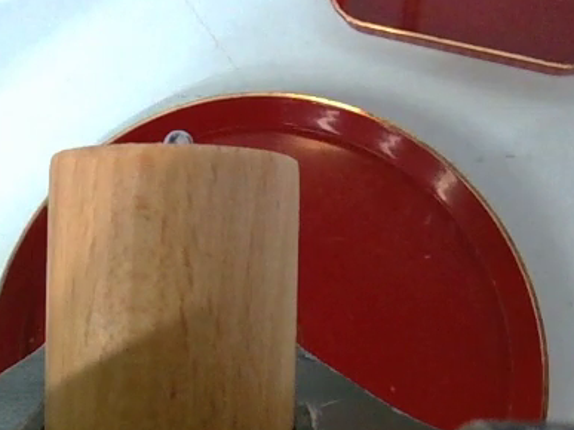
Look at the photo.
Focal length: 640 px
1. distance from camera to pixel <100, 321> in cm? Just the number.
7.2
2. Find the depth of pixel <543, 6>. Use cm. Just the number.
41.4
3. Give an estimate of the distance between pixel <100, 321> and pixel <165, 211>. Use cm. Just the number.
1.5
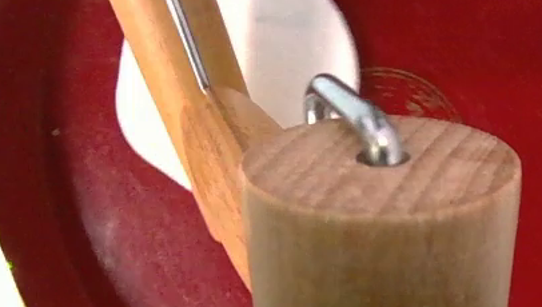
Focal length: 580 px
4. distance from camera to pixel <421, 19> in cm? Just the number.
21.4
5. Find the depth of pixel <271, 198>. Use cm. Just the number.
6.9
6. Give an estimate of the distance between pixel <441, 168> and pixel <335, 40>. Use cm. Just the number.
15.2
